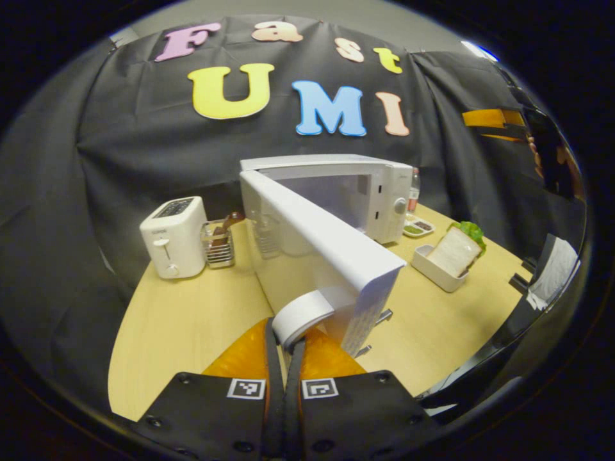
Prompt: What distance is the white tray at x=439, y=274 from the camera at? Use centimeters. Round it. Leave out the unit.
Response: 42

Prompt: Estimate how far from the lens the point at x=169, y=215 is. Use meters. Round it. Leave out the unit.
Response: 0.41

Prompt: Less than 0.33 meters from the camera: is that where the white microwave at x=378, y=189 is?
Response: No.

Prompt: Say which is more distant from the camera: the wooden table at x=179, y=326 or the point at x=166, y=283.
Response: point at x=166, y=283

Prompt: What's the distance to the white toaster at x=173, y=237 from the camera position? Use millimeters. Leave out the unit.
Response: 390

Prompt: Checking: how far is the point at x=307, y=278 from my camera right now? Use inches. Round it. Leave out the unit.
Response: 6

